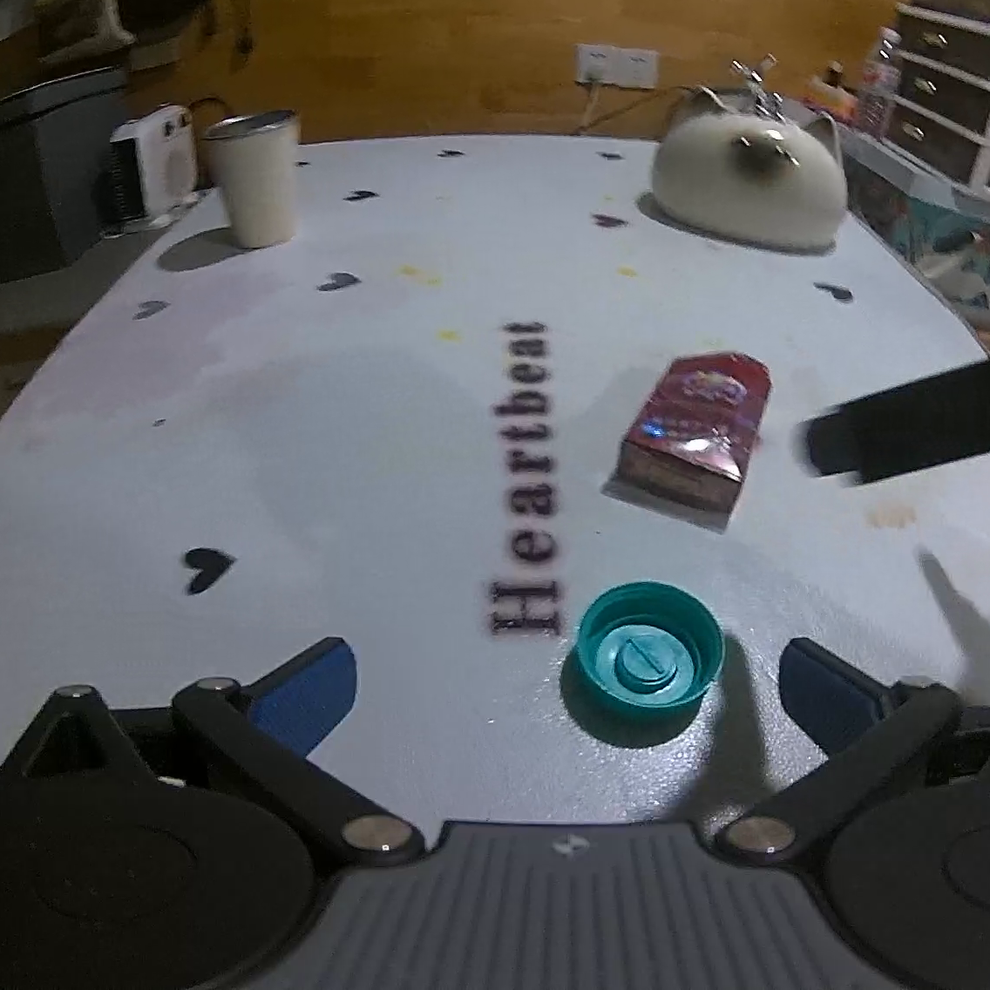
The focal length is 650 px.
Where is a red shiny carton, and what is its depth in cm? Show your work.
Location: (697, 429)
Opposite edges: (639, 413), (754, 449)
Apparent span = √((754 - 639)² + (449 - 413)²) = 121 px
True span ≈ 5.4 cm
Depth = focal length · true span / apparent span = 650 · 5.4 / 121 = 29.0 cm
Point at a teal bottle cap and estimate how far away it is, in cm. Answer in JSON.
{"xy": [651, 648], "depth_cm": 22.0}
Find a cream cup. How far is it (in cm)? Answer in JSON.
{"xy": [257, 176], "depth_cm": 42.3}
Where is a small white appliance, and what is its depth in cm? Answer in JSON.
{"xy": [152, 167], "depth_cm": 97.8}
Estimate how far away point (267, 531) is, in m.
0.259
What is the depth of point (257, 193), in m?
0.435
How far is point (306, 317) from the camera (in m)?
0.388
